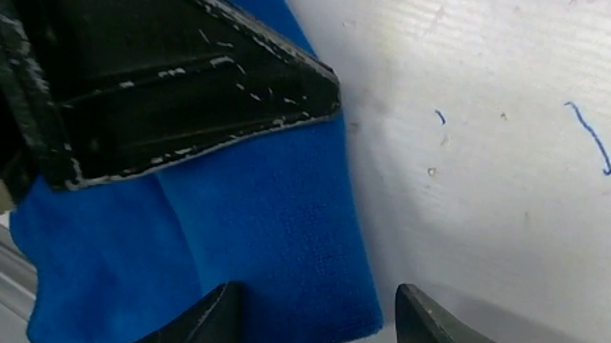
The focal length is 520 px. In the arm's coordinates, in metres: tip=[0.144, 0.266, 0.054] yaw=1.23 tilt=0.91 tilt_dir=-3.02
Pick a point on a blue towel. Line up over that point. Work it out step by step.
Blue towel: pixel (256, 213)
Where the gripper would land: (337, 289)
Error right in the picture ≈ -0.022 m
Error up in the picture ≈ 0.023 m
Picture right, in the arm's axes = (cos(yaw), sin(yaw)) = (cos(1.23), sin(1.23)) = (0.334, 0.942)
Picture up, in the arm's axes = (-sin(yaw), cos(yaw)) = (-0.942, 0.334)
Move = error right × picture right + error up × picture up = -0.022 × (0.334, 0.942) + 0.023 × (-0.942, 0.334) = (-0.029, -0.013) m
Goal = tip + move = (0.144, 0.266) + (-0.029, -0.013) = (0.115, 0.253) m
Length of the move = √((-0.029)² + (-0.013)²) = 0.032 m
Lined up to begin with (within 0.02 m)? 0.032 ≥ 0.02, so no
